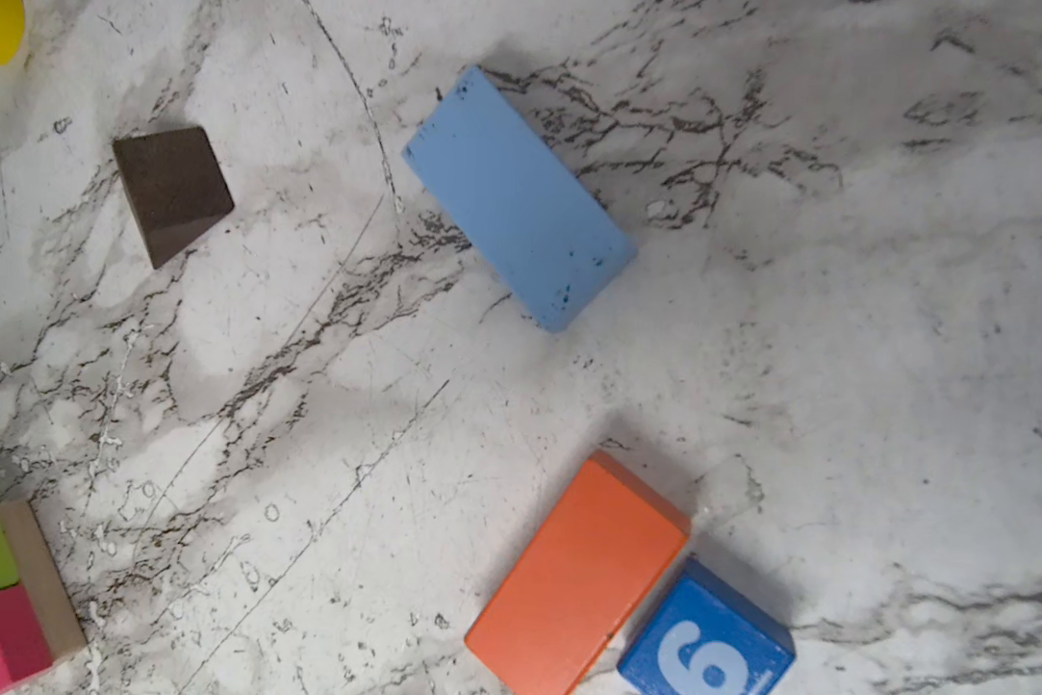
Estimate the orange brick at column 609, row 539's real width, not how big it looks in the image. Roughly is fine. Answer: 29 mm
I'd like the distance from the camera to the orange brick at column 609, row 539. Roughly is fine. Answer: 157 mm
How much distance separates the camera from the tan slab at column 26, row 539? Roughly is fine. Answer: 243 mm
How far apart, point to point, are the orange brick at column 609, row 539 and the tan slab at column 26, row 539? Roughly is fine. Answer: 221 mm
